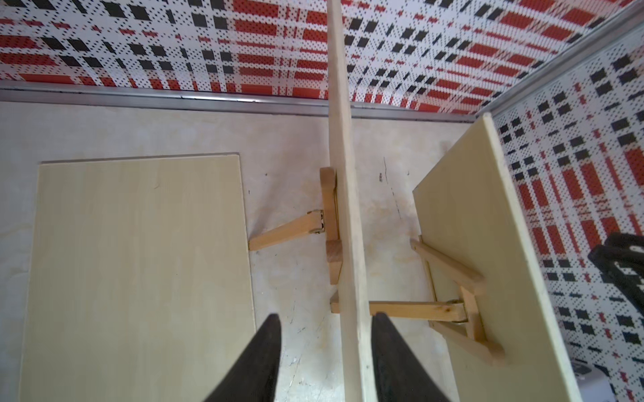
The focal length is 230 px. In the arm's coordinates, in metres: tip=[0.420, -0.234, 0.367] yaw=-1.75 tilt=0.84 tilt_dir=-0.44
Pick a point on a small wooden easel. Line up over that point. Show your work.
Small wooden easel: at (318, 221)
Going straight down, the gripper lands at: (274, 292)
Error right in the picture ≈ 0.028 m
Error up in the picture ≈ 0.074 m
Picture right, in the arm's axes = (cos(yaw), sin(yaw)) = (cos(-1.75), sin(-1.75)) = (-0.178, -0.984)
Picture up, in the arm's axes = (-sin(yaw), cos(yaw)) = (0.984, -0.178)
Move = error right × picture right + error up × picture up = 0.028 × (-0.178, -0.984) + 0.074 × (0.984, -0.178) = (0.068, -0.041) m
Goal = tip + move = (0.420, -0.234) + (0.068, -0.041) = (0.488, -0.275) m
Length of the move = √(0.068² + (-0.041)²) = 0.079 m
Lined up to begin with (within 0.02 m)? 0.079 ≥ 0.02, so no
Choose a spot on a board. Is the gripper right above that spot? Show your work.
Board: at (142, 314)
Going straight down, the gripper lands at: (274, 292)
Error right in the picture ≈ -0.198 m
Error up in the picture ≈ -0.026 m
Picture right, in the arm's axes = (cos(yaw), sin(yaw)) = (cos(-1.75), sin(-1.75)) = (-0.178, -0.984)
Picture up, in the arm's axes = (-sin(yaw), cos(yaw)) = (0.984, -0.178)
Move = error right × picture right + error up × picture up = -0.198 × (-0.178, -0.984) + (-0.026) × (0.984, -0.178) = (0.010, 0.199) m
Goal = tip + move = (0.420, -0.234) + (0.010, 0.199) = (0.430, -0.035) m
Length of the move = √(0.010² + 0.199²) = 0.199 m
Lined up (within 0.02 m)? 0.199 ≥ 0.02, so no
